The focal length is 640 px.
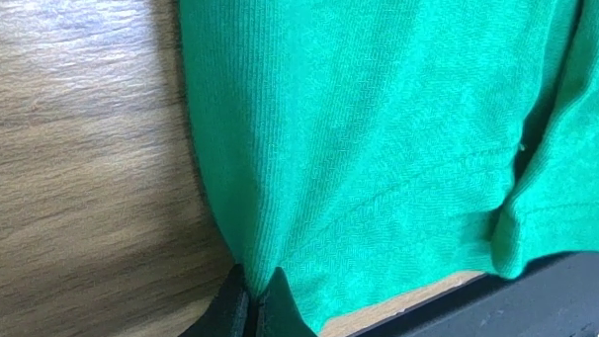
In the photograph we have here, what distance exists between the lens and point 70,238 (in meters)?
0.121

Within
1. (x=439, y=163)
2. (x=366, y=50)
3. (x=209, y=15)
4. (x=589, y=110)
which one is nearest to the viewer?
(x=209, y=15)

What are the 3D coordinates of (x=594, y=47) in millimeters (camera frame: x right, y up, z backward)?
(85, 35, -188)

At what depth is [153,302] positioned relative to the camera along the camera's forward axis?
0.143m

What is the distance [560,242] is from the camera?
231mm

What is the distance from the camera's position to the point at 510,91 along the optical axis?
0.182 meters

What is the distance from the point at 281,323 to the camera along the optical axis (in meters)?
0.103

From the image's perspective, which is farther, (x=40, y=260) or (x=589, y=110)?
(x=589, y=110)

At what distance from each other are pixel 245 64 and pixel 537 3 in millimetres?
93

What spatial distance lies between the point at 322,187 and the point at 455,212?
2.28 inches

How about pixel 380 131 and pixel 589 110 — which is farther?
pixel 589 110

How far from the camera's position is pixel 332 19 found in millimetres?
133

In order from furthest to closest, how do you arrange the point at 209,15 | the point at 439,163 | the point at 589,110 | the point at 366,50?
the point at 589,110 → the point at 439,163 → the point at 366,50 → the point at 209,15

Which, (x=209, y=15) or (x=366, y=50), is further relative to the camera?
(x=366, y=50)

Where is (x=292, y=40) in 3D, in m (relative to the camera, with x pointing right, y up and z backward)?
(-0.002, 0.024, -0.122)

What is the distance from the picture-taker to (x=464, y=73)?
16.8 cm

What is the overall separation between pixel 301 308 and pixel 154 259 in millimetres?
49

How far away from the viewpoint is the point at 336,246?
0.550 feet

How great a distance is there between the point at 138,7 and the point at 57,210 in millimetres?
40

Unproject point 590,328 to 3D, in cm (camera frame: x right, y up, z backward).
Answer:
(16.1, -8.9, -35.3)

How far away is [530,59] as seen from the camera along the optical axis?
180mm
